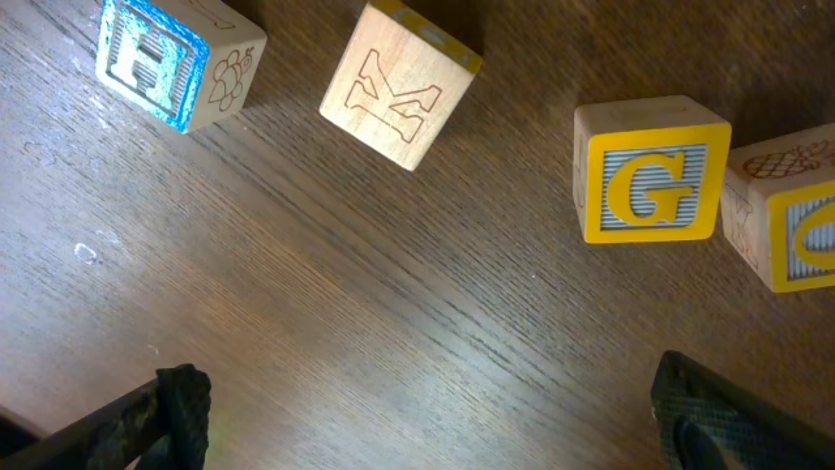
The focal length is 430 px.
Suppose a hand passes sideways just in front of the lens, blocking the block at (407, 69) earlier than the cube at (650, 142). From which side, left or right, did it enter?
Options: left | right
left
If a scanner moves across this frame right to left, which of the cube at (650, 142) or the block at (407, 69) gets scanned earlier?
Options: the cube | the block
the cube
